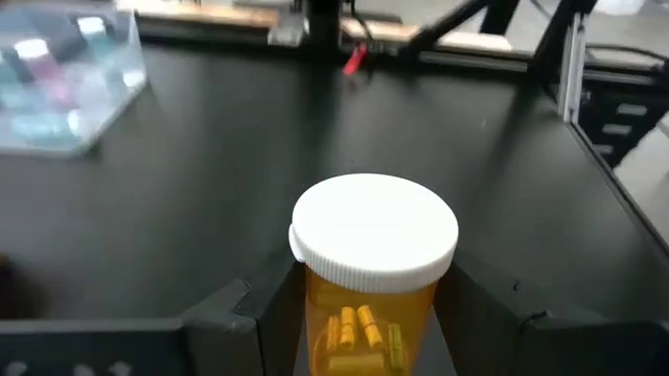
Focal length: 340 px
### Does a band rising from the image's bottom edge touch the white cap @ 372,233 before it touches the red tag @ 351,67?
yes

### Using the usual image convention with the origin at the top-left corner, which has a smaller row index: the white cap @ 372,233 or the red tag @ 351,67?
the red tag

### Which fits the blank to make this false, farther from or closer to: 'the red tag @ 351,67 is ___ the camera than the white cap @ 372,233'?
closer to

